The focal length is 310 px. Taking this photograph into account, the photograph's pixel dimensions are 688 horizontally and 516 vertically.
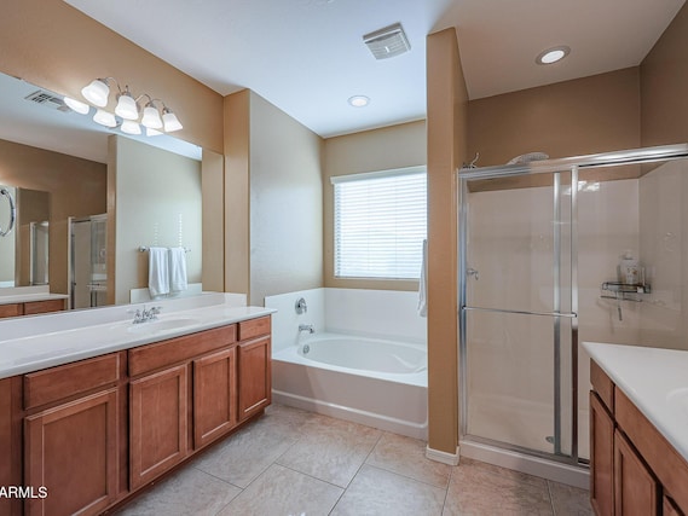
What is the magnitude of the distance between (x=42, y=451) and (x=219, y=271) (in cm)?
157

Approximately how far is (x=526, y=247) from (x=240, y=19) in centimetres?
234

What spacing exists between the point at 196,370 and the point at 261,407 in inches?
27.6

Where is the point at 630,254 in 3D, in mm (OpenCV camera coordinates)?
(1885, -24, 2022)

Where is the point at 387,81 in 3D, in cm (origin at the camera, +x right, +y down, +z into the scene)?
(34, -136, 239)

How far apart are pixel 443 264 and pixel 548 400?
1.21 m

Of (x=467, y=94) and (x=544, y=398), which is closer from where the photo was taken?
(x=544, y=398)

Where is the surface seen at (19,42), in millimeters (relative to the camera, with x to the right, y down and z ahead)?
(-1578, -1049, 1527)

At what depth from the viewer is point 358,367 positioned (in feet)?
10.1

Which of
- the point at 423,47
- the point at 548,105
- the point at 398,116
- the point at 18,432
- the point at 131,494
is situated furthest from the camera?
the point at 398,116

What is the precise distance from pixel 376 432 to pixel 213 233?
1.98 meters

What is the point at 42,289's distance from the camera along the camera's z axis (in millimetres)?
1667

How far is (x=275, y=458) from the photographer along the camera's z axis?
1.88 meters

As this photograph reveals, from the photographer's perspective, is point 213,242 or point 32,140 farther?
point 213,242

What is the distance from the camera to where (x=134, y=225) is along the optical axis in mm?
2086

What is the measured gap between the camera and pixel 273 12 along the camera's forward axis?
68.1 inches

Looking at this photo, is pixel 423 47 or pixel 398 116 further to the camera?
pixel 398 116

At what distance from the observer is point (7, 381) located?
3.65 ft

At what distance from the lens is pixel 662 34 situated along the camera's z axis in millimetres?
1808

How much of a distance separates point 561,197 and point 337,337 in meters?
2.29

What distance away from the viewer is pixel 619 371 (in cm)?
105

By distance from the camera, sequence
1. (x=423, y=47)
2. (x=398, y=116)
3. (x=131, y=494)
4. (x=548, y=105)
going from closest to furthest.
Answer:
(x=131, y=494) → (x=423, y=47) → (x=548, y=105) → (x=398, y=116)

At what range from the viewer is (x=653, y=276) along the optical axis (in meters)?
1.87
